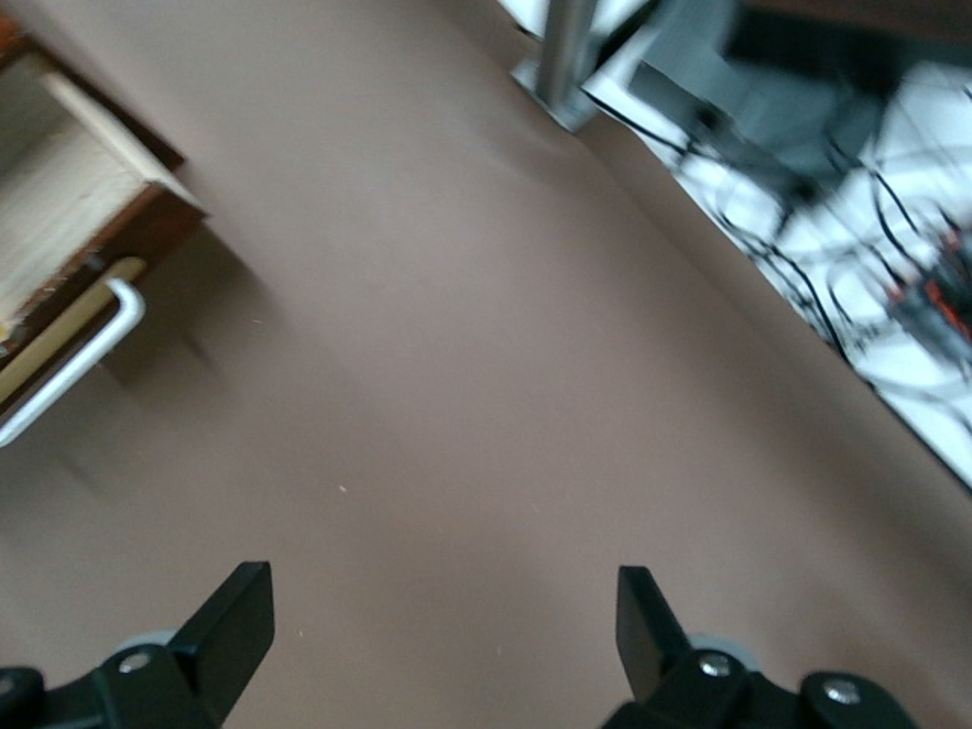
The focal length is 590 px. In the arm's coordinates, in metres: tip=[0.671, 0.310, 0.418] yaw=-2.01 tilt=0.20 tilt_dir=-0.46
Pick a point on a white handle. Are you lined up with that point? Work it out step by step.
White handle: pixel (129, 315)
Spot straight below the gripper: (473, 463)
Error right in the picture ≈ -0.260 m
Error up in the picture ≈ 0.126 m
Picture right, in the arm's axes = (cos(yaw), sin(yaw)) = (cos(-2.01), sin(-2.01)) = (-0.425, -0.905)
Picture up, in the arm's axes = (-sin(yaw), cos(yaw)) = (0.905, -0.425)
Move = error right × picture right + error up × picture up = -0.260 × (-0.425, -0.905) + 0.126 × (0.905, -0.425) = (0.225, 0.182) m
New position = tip + move = (0.671, 0.310) + (0.225, 0.182) = (0.896, 0.492) m
Length of the move = √(0.225² + 0.182²) = 0.289 m
Lined up (within 0.02 m)? 0.289 ≥ 0.02, so no
